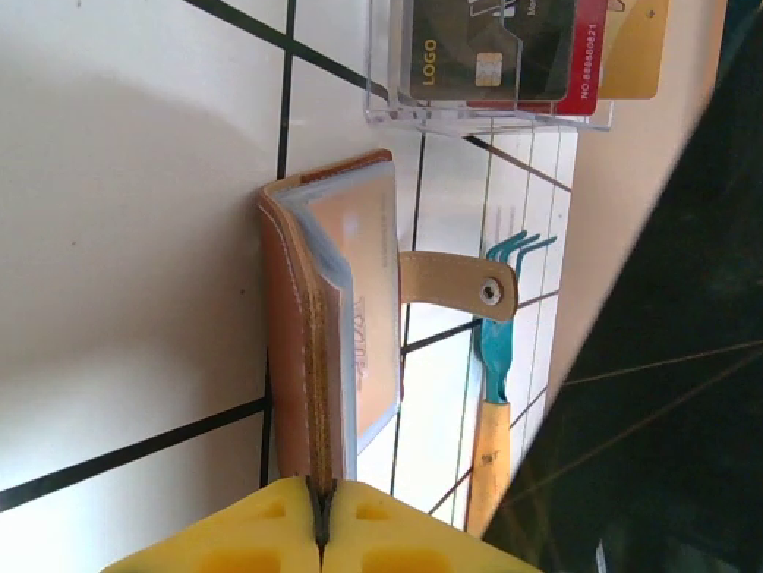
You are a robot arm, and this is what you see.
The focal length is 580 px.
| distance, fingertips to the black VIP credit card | 7.0 inches |
